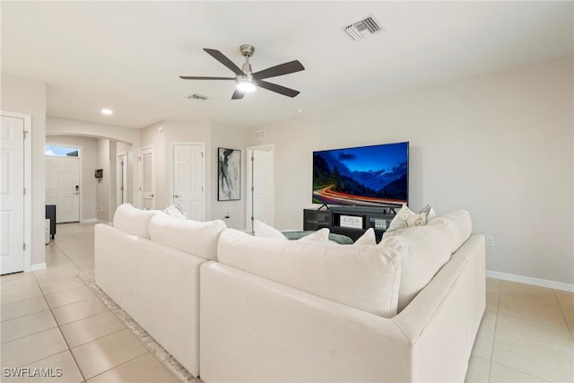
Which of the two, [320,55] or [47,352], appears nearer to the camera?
[47,352]

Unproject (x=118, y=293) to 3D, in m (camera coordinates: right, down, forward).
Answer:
(-1.47, 0.89, 2.31)

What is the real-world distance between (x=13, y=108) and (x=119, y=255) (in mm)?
2762

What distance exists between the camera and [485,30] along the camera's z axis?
2342 mm

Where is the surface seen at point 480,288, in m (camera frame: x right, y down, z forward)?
(1.48, 0.74, 2.03)

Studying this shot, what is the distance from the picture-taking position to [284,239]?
4.65ft

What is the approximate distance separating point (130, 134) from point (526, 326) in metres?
7.41

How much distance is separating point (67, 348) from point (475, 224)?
13.8 ft

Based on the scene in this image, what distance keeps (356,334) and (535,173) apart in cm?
340

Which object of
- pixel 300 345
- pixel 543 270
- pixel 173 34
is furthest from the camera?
pixel 543 270

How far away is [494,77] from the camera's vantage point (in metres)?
3.21

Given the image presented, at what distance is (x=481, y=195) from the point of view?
3293 millimetres

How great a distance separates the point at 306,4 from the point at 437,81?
91.1 inches

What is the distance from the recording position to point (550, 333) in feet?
6.63

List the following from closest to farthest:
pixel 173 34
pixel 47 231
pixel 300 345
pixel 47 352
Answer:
1. pixel 300 345
2. pixel 47 352
3. pixel 173 34
4. pixel 47 231

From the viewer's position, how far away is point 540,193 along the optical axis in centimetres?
296

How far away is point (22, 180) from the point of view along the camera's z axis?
3.38 metres

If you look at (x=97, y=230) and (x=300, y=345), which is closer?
(x=300, y=345)

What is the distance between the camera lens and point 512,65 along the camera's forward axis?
3031mm

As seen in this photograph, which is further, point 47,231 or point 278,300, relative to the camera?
point 47,231

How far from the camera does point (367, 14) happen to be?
2158 millimetres

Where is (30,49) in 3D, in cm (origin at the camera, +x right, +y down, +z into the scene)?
(-264, -146, 272)

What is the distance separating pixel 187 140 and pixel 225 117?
971 mm
